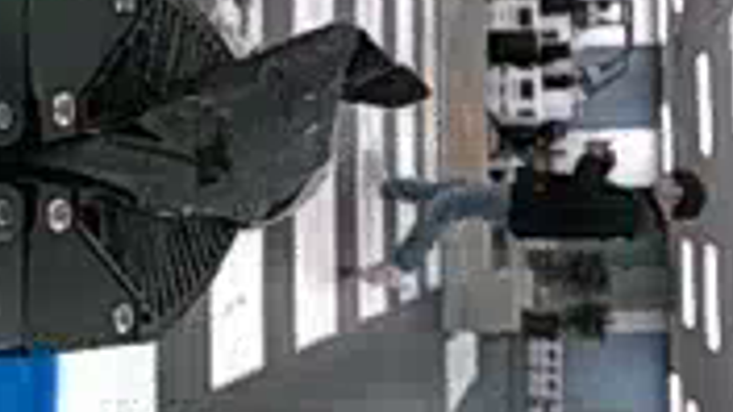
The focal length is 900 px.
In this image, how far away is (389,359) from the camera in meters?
4.499

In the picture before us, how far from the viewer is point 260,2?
287.8 cm

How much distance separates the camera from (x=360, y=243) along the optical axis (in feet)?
13.149

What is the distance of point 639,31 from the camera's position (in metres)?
9.878

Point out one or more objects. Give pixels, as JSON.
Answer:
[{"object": "crumpled package", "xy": [276, 114]}]

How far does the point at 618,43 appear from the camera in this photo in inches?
390.29

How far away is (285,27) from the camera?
309.6 cm

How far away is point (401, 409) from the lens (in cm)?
474.9

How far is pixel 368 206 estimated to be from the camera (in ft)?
13.553
